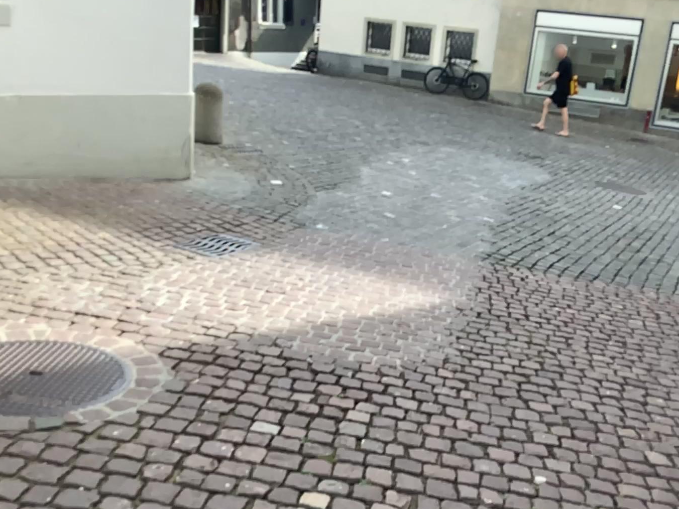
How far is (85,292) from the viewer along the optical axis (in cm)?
425

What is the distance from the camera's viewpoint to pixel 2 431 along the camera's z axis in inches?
108

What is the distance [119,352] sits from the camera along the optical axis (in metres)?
3.50

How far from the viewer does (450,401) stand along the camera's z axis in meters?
3.43

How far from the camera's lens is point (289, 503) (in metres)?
2.49

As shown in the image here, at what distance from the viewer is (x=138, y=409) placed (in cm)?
302

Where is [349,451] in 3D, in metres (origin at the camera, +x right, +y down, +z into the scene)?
(0.03, 0.71, 2.87)

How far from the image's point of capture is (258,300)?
4.43m

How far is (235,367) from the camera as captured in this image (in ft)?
11.5

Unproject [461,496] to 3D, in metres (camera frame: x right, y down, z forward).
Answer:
(0.41, 0.81, 2.64)

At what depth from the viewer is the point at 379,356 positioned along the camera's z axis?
386cm

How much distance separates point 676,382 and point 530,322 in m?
0.96

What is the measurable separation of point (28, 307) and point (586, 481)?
2695 mm

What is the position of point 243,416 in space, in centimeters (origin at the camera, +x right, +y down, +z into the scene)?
(-36, 62, 304)
